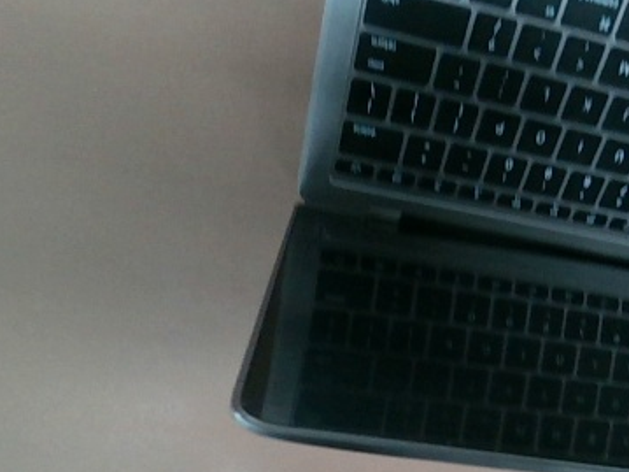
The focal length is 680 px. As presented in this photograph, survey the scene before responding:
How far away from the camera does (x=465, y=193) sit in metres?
0.309

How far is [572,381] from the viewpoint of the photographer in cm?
19.1

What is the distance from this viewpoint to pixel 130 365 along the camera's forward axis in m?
0.384

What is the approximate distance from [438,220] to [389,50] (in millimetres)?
81

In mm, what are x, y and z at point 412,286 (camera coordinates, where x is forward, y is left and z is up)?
(242, -35, -18)

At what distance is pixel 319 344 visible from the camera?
18.8cm

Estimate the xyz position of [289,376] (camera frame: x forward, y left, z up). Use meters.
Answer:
(0.168, 0.006, -0.035)

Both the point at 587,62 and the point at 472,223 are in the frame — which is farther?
the point at 472,223

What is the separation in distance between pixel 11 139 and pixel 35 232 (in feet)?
0.152

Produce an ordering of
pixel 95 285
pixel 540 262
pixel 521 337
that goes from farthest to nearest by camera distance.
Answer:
pixel 95 285 → pixel 540 262 → pixel 521 337

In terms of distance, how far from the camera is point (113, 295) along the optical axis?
0.360 meters

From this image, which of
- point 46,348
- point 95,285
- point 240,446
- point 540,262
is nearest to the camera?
point 540,262

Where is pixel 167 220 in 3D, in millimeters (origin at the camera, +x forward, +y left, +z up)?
(335, 68, 6)

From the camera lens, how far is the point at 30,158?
32.6 centimetres

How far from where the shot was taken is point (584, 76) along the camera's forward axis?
10.88 inches

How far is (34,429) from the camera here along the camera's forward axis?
1.360 feet

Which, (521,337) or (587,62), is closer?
(521,337)

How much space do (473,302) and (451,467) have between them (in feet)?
0.698

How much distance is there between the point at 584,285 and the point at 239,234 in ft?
0.534

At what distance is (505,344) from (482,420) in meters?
0.051

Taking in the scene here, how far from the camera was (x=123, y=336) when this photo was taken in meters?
0.374

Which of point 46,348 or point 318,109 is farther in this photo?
point 46,348

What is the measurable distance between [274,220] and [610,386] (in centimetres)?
18.2
